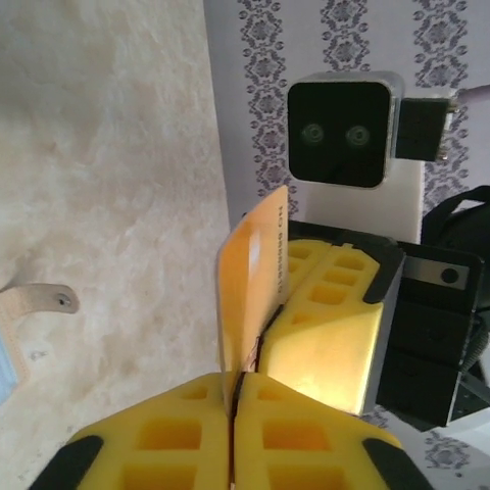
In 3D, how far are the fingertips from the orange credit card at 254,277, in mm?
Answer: Close to 28 mm.
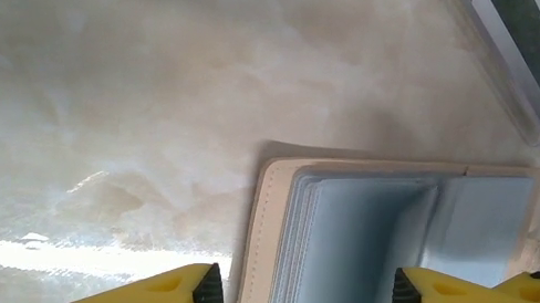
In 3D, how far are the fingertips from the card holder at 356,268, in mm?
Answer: Close to 88 mm.
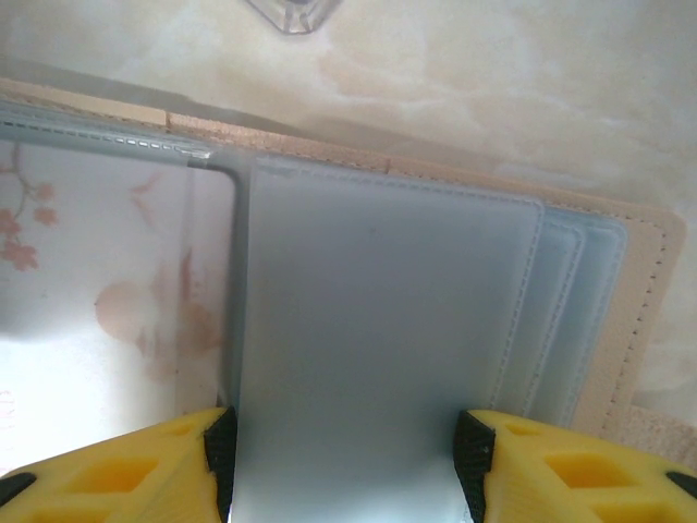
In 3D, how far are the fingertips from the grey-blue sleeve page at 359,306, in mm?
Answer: Close to 31 mm.
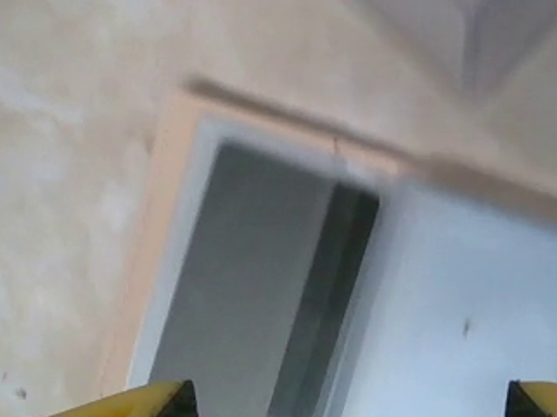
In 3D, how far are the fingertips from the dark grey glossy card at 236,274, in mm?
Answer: Close to 110 mm.
